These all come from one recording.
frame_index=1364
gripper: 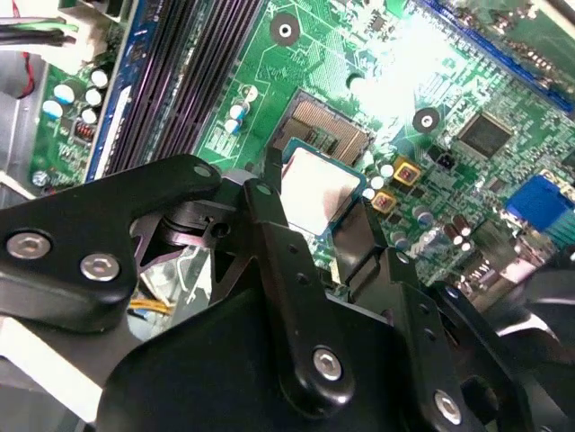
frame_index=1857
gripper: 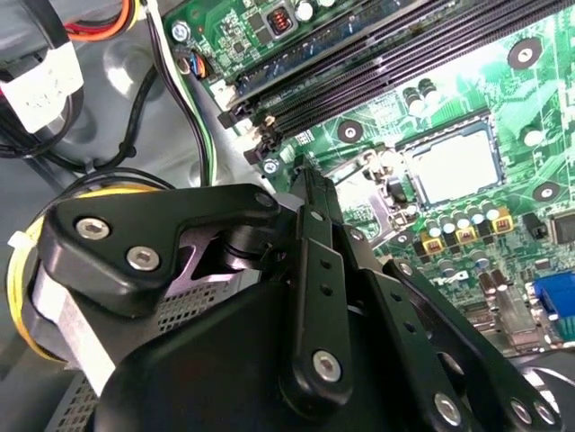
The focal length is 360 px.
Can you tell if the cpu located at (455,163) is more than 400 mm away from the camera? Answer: nope
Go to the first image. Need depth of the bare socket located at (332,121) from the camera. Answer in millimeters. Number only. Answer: 162
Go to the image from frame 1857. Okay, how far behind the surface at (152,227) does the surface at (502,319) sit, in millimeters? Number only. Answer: 140
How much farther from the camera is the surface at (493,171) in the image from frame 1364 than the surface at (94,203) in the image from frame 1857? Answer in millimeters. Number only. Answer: 97
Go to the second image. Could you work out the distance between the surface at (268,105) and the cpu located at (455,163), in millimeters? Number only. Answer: 91
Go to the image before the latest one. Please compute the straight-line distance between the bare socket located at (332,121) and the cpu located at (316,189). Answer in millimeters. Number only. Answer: 34
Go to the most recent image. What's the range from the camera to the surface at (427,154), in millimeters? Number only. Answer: 165
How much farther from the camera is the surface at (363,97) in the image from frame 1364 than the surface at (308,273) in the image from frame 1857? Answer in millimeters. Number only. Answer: 70
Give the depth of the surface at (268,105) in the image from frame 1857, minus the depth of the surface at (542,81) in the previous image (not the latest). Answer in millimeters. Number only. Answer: 33
